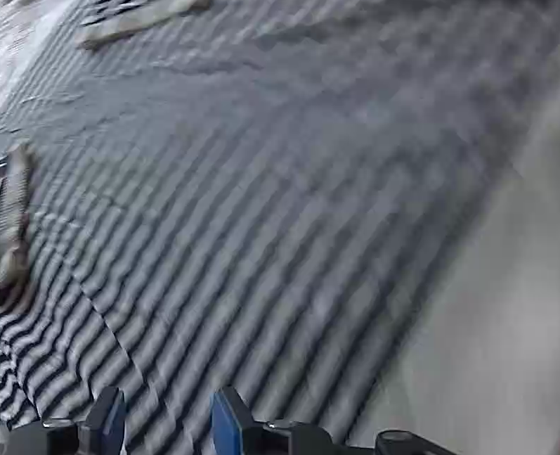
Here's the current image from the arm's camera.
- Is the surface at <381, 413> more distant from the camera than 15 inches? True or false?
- false
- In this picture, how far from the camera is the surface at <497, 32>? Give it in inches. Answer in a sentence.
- Judging by eye, the surface at <497, 32> is 8.7 inches from the camera.
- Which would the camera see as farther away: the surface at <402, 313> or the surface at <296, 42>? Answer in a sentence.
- Comparing the surface at <402, 313> with the surface at <296, 42>, the object at greater depth is the surface at <296, 42>.
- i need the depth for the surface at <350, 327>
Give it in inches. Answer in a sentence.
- In camera coordinates, the surface at <350, 327> has a depth of 7.7 inches.
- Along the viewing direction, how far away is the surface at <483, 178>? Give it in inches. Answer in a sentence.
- The camera sees the surface at <483, 178> at a depth of 7.7 inches.
